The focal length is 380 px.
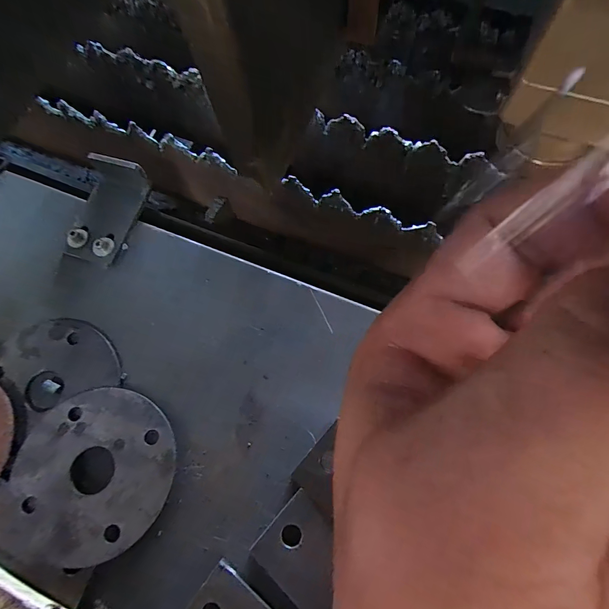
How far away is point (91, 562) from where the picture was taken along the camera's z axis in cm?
23.2

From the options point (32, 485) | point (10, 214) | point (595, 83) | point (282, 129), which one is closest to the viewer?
point (595, 83)

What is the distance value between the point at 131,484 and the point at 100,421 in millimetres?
50

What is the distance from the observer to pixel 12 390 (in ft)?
0.940

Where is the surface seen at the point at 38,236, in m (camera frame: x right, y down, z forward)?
(-0.311, -0.080, 0.440)

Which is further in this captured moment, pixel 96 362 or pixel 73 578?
pixel 96 362

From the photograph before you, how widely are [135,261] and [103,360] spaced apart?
8.5 cm

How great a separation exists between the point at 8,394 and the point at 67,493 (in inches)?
3.60

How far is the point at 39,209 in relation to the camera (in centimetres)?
43.1

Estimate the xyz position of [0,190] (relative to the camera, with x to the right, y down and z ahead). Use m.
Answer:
(-0.275, -0.103, 0.341)

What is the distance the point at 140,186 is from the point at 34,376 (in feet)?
0.562

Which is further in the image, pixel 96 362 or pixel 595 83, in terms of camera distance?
pixel 96 362

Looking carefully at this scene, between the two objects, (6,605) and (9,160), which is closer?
(6,605)

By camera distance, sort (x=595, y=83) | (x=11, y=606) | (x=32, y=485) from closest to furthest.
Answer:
(x=595, y=83)
(x=11, y=606)
(x=32, y=485)

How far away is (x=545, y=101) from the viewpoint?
13.9 centimetres

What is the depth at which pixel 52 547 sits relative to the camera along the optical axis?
238 millimetres

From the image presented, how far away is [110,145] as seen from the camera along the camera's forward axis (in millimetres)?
403

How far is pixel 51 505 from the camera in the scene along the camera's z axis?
246 mm

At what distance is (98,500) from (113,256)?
0.186 metres

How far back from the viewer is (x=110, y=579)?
230 mm

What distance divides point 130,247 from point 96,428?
0.146m

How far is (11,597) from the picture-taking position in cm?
22.4

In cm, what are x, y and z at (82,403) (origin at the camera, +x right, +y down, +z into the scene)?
(-16.1, 7.2, 27.3)
